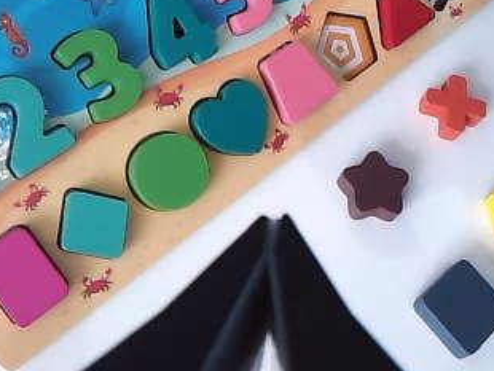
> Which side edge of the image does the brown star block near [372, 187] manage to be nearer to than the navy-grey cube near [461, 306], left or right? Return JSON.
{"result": "left"}
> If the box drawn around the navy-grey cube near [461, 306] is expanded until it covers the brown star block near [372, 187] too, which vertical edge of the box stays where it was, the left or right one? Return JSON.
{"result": "right"}
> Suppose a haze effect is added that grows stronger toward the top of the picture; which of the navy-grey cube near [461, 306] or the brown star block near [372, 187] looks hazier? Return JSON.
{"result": "the brown star block"}
